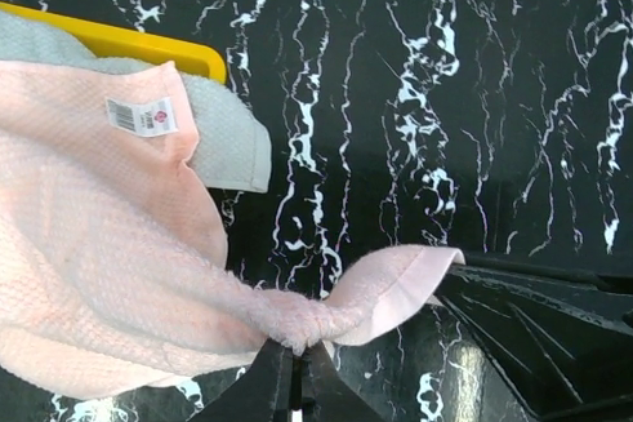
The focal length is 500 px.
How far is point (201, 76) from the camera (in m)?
0.374
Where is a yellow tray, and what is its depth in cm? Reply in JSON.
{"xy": [107, 41], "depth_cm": 36.3}
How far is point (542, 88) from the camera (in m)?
0.496
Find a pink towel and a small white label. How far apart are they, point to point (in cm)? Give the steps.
Pink towel: at (76, 230), depth ~ 19.3 cm
Small white label: at (151, 119), depth ~ 36.3 cm
Offset across the image ~ 10.0 cm
Depth offset = 36.3 - 19.3 = 17.0 cm
Total distance = sqrt(offset across the image**2 + depth offset**2) = sqrt(10.0**2 + 17.0**2) = 19.7 cm
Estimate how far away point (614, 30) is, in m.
0.515
